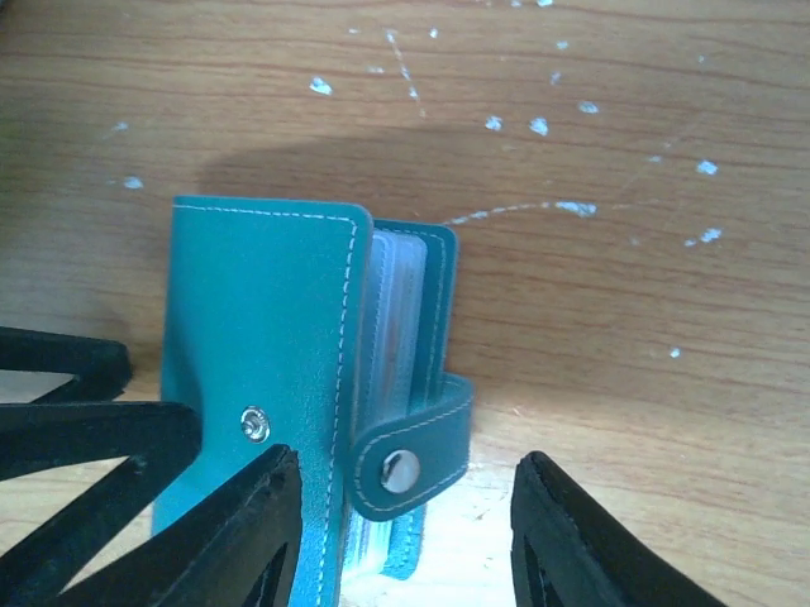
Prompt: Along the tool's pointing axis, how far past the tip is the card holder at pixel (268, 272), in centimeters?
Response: 3.6

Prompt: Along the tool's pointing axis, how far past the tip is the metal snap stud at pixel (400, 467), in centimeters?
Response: 1.3

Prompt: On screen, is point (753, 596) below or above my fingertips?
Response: Below.

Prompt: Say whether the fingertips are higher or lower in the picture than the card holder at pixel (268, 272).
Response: Lower.

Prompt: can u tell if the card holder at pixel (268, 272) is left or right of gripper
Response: left

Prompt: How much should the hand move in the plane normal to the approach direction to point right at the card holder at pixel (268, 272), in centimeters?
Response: left by 3.4, then up by 2.5

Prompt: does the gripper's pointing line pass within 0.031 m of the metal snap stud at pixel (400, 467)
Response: Yes.

